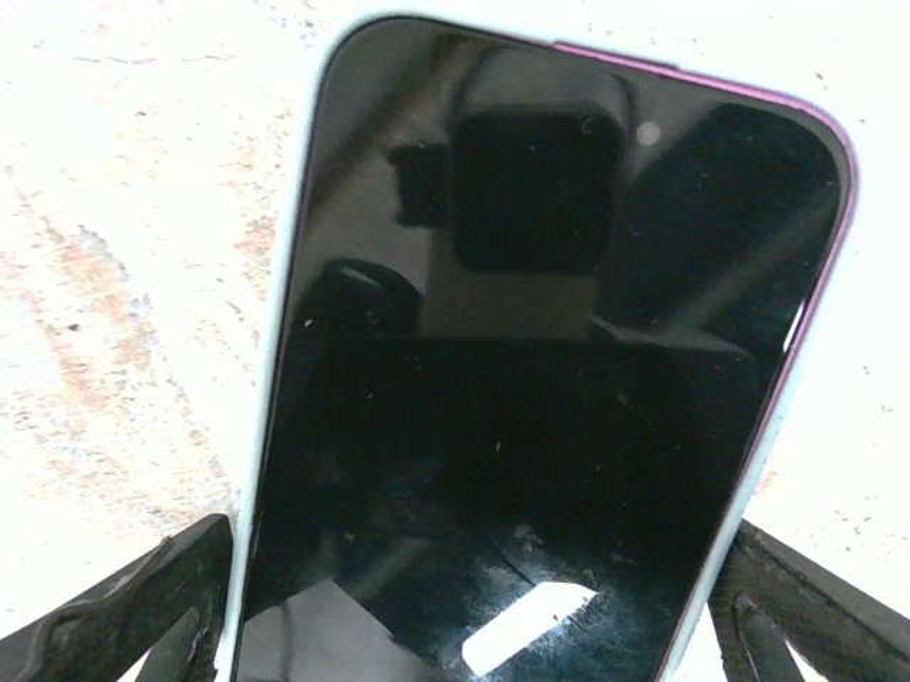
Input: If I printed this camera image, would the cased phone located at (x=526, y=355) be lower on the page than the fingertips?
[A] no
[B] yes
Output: [A] no
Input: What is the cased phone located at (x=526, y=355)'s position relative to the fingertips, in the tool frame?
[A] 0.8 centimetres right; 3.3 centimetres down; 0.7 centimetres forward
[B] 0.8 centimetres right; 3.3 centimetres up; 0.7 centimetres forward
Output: [B] 0.8 centimetres right; 3.3 centimetres up; 0.7 centimetres forward
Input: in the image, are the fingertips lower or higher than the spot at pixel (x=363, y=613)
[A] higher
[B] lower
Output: [A] higher
